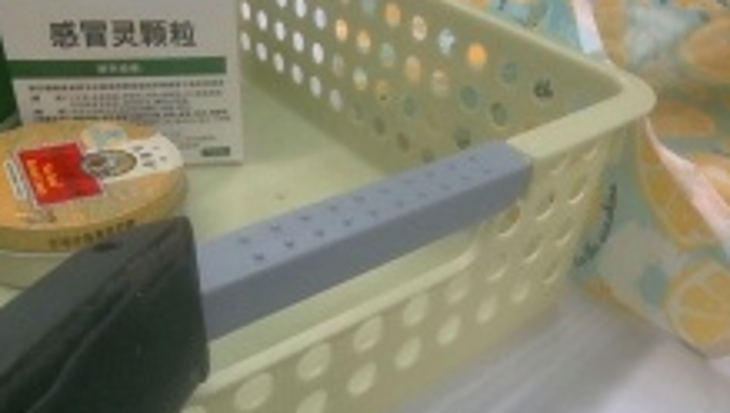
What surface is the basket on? A whitish surface
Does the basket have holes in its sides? Yes, it does
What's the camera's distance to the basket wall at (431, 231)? About 14.5 cm
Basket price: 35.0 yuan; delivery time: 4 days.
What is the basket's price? The basket's price is 35.0 yuan.
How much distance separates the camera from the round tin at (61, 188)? About 24.4 cm
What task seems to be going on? Handling items in a basket
